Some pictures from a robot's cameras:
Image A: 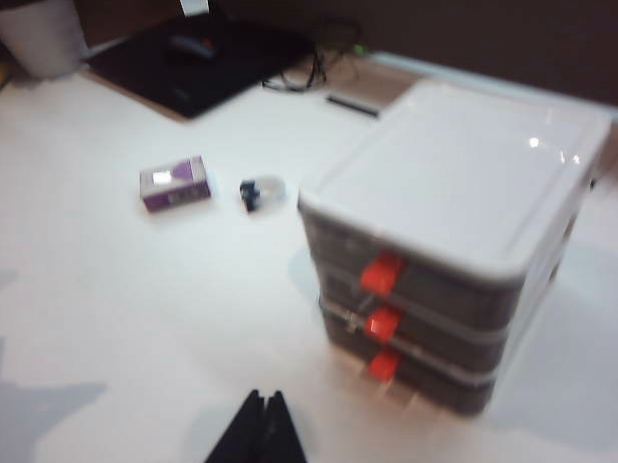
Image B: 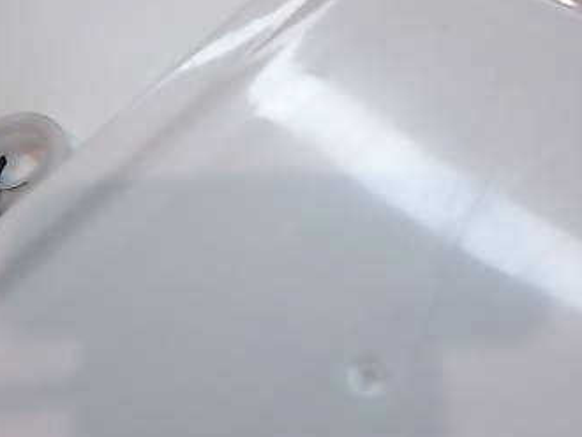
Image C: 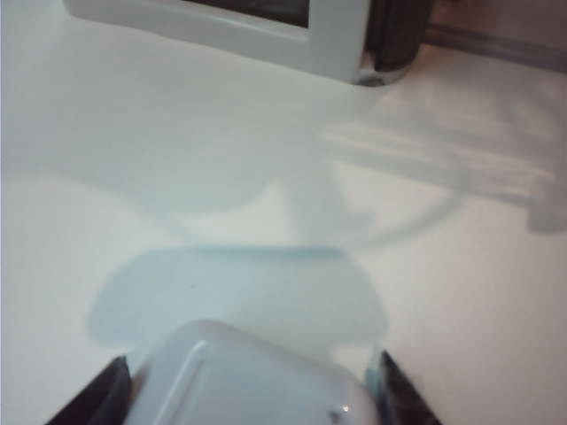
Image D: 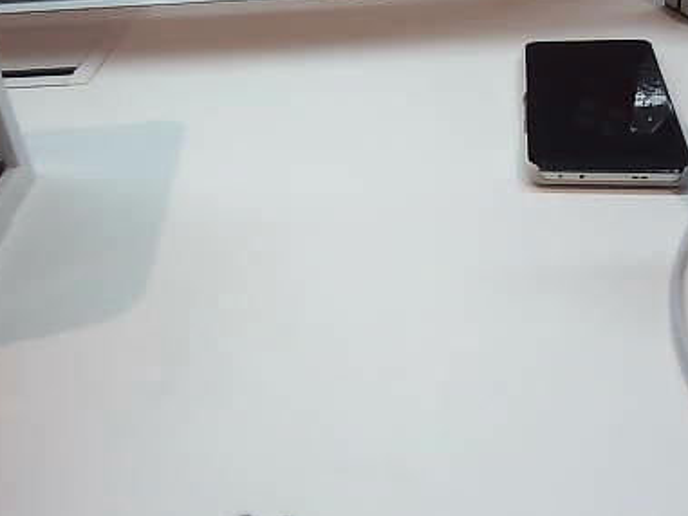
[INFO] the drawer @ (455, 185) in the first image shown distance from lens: 25.2 cm.
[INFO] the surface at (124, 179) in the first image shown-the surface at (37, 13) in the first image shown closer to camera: The surface at (124, 179) in the first image shown.
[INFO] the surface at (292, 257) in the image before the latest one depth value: 11.9 cm.
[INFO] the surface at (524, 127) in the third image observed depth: 14.3 cm.
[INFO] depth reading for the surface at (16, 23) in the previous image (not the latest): 17.4 cm.
